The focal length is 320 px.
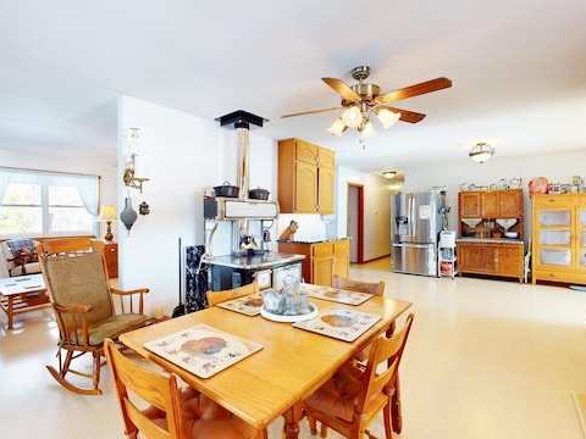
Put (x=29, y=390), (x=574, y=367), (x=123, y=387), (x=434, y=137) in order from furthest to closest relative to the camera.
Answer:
(x=434, y=137) > (x=574, y=367) > (x=29, y=390) > (x=123, y=387)

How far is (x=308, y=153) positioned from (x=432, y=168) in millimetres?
3685

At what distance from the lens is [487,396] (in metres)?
2.29

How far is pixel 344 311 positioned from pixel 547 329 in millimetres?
3069

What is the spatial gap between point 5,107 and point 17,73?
111 cm

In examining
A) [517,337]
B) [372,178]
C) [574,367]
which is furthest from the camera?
[372,178]

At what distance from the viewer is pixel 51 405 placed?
6.55 ft

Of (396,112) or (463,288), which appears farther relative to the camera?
(463,288)

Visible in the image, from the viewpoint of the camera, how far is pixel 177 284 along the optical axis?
3447 millimetres

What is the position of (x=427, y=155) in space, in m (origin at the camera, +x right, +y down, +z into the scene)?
(2.45, -1.18, 6.01)

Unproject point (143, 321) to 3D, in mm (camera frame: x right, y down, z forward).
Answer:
(-1239, 838, 2536)

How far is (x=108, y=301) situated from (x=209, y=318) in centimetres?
148

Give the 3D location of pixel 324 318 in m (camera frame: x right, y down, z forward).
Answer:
(0.16, 0.53, 1.72)

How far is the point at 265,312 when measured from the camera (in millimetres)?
1773

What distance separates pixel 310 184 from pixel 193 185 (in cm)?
188

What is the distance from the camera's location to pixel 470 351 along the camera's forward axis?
118 inches

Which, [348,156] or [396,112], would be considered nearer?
[396,112]

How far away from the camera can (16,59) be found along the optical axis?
7.15 ft

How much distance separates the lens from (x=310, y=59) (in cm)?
229

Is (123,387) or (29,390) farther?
(29,390)

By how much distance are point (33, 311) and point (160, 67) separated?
138 inches

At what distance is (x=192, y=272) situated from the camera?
11.5 feet

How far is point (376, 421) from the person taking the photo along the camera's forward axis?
79.6 inches
